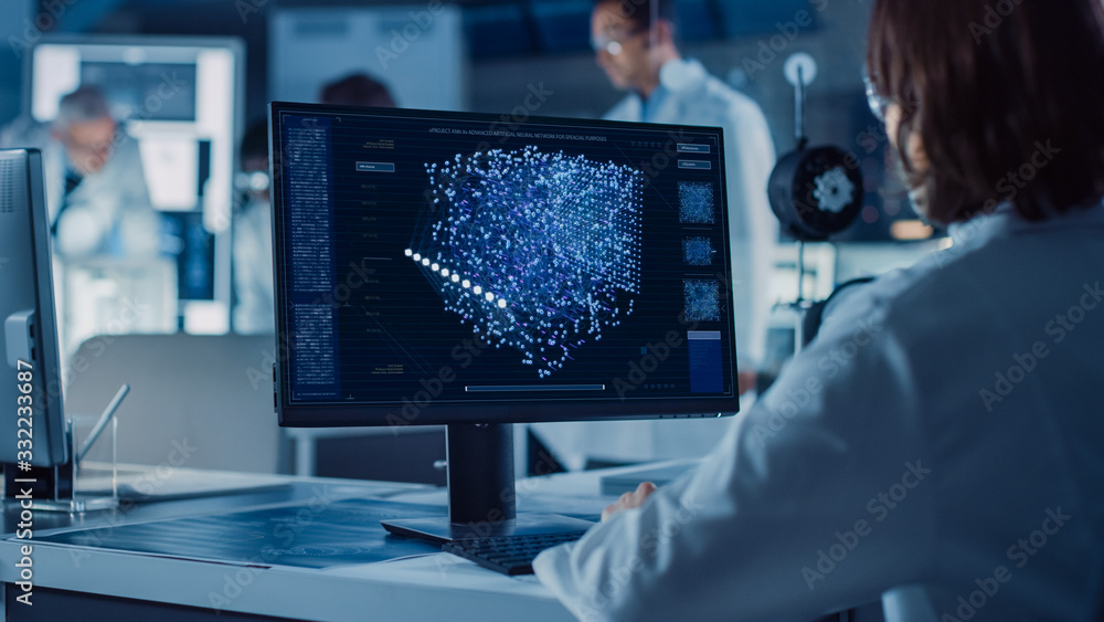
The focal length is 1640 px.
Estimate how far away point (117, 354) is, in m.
2.84
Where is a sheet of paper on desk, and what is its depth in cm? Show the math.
Location: (271, 536)
Edges: (42, 539), (439, 513)
Apparent size = √((439 - 42)² + (539 - 513)²) = 398 px
Actual size ≈ 43.6 cm
Distance = focal length · actual size / apparent size = 1640 · 43.6 / 398 = 179.7 cm
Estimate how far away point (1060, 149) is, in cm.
142.1
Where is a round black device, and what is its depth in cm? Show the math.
Location: (816, 192)
Edges: (782, 223), (853, 157)
Apparent size = √((853 - 782)² + (223 - 157)²) = 97 px
Actual size ≈ 13.8 cm
Distance = focal length · actual size / apparent size = 1640 · 13.8 / 97 = 233.3 cm
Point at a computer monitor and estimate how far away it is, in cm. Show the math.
Location: (495, 282)
Edges: (276, 272), (730, 292)
Apparent size = √((730 - 276)² + (292 - 272)²) = 454 px
Actual size ≈ 50.7 cm
Distance = focal length · actual size / apparent size = 1640 · 50.7 / 454 = 183.1 cm
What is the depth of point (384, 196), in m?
1.81
